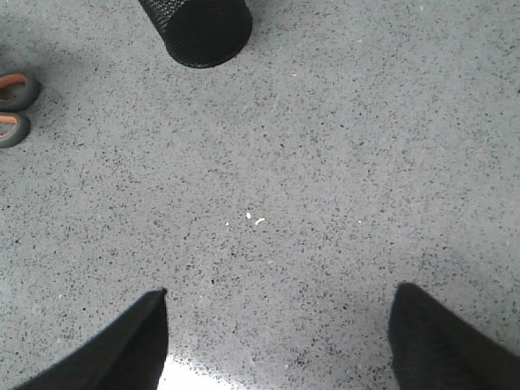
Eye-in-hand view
> Would lining up on the scissors at 27,96 mean heading right?
No
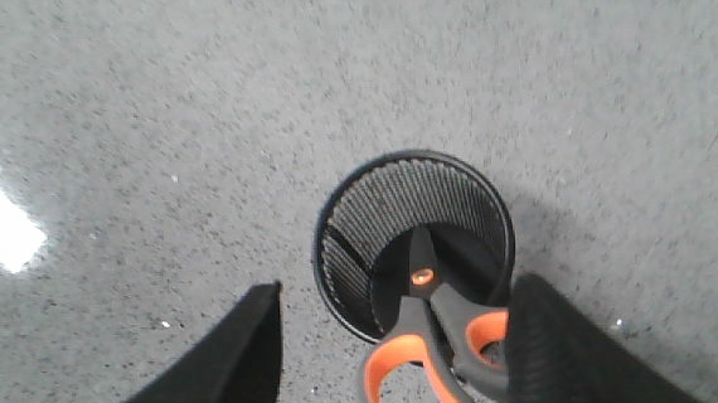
> Would lining up on the scissors at 433,305 mean heading right?
Yes
